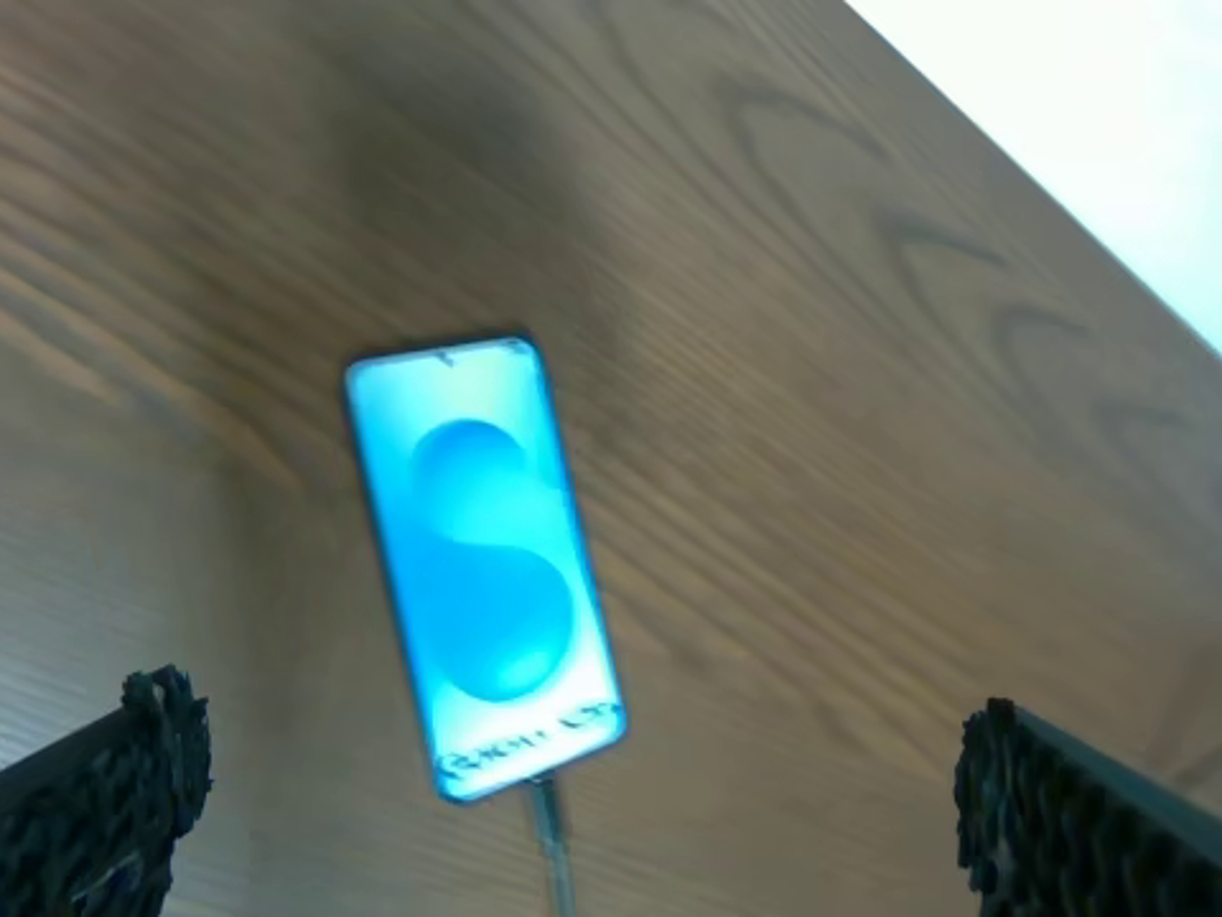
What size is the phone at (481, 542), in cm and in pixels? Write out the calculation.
Physical span ≈ 15.7 cm
Edge pixels: (436, 347), (536, 774)
Span in the image = √((536 - 436)² + (774 - 347)²) = 439 px
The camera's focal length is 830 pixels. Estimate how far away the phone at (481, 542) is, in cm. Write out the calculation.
Depth = focal length × physical span / span in the image = 830 × 15.7 / 439 = 29.7 cm
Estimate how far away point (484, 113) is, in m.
0.325
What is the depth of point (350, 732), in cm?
27.7
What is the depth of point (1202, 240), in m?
0.492
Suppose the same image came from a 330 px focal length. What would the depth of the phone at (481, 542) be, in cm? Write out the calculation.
Depth = focal length × physical span / span in the image = 330 × 15.7 / 439 = 11.8 cm
